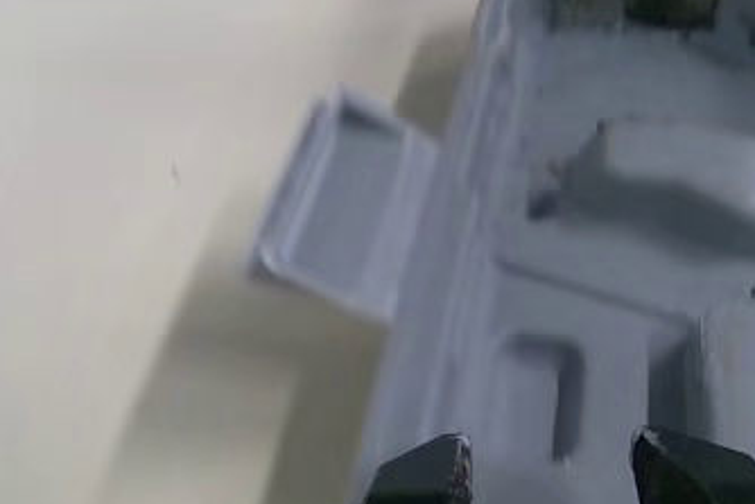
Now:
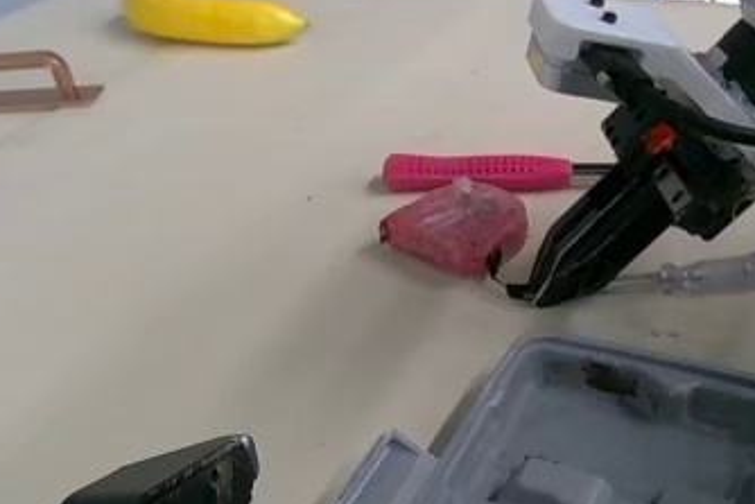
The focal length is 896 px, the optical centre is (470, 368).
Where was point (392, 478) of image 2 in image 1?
[362, 186]
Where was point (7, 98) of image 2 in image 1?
out of view
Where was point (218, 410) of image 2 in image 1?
out of view
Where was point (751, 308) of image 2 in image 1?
out of view
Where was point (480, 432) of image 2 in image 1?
[491, 98]
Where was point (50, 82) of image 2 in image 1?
out of view
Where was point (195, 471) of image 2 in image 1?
on the gripper
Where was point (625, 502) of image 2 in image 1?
out of view
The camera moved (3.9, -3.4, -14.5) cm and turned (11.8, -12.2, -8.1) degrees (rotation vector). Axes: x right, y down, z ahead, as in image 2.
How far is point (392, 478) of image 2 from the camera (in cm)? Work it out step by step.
In image 1: (362, 186)
Lens distortion: small
Corrected for the turn = (362, 186) rotated by (-11.8, 12.2, 8.1) degrees = (567, 373)
Parallax in x = 567 - 392 = 175 px
Pixels from centre = 567 - 470 = 97 px
Depth = (focal length * move right - pixels from centre * move ahead) / parallax = (896 * 3.9 - 97 * (-14.5)) / 175 = (3494.4 - (-1406.5)) / 175 = 4900.9 / 175 = 28.0 cm
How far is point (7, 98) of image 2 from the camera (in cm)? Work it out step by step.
In image 1: out of view, so can't triangulate
Estimated depth ~ 58.9 cm
